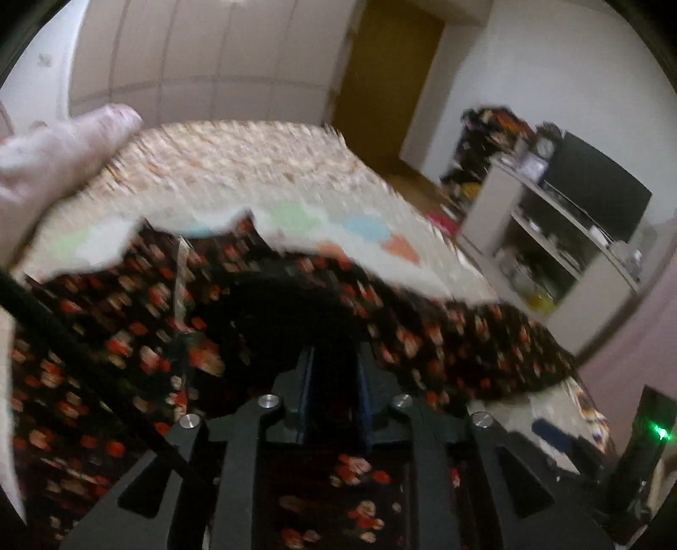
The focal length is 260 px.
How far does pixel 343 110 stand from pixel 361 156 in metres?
0.623

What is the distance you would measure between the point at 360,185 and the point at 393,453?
68.9 centimetres

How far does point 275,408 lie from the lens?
7.3 cm

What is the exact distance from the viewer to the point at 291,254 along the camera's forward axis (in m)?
0.327

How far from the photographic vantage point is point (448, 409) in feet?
0.753

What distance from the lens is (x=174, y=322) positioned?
23.6cm

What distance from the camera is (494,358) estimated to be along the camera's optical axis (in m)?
0.299

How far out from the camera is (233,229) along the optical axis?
335mm

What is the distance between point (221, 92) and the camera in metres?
1.369

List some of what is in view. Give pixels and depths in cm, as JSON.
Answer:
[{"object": "dress", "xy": [465, 338], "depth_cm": 29.3}]

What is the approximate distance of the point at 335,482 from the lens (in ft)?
0.535

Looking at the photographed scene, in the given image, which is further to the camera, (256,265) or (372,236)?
(372,236)

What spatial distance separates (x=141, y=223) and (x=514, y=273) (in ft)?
5.728

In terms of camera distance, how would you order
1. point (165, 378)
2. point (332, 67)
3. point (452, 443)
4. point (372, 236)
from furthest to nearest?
point (332, 67) > point (372, 236) > point (165, 378) > point (452, 443)

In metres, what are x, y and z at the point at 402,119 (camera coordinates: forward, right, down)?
(2.578, 0.776, -1.952)

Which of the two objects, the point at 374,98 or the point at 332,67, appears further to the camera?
the point at 374,98

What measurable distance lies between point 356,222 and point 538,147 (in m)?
1.892

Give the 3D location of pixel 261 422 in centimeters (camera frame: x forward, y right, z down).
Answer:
(6.7, -2.2, 4.1)
